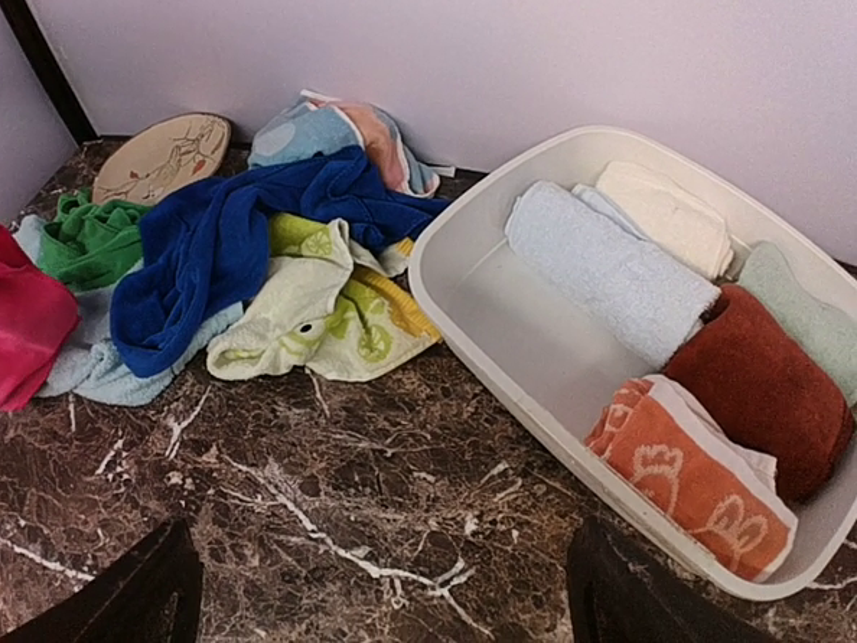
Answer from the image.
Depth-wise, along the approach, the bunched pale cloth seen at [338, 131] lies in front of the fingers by 39.5 centimeters.
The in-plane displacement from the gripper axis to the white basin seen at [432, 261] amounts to 3.4 centimeters right and 4.0 centimeters down.
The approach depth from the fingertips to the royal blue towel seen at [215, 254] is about 30.1 centimeters.
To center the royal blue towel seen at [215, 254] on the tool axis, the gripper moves 13.7 centimeters left and 4.7 centimeters down.
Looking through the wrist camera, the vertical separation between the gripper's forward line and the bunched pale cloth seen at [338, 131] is 3.7 centimeters up.
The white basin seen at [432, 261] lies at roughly 34.9 centimeters from the camera.
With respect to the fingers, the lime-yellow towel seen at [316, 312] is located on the left.
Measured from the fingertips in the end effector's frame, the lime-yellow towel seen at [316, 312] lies 5.0 centimeters left, 8.1 centimeters down and 26.6 centimeters forward.
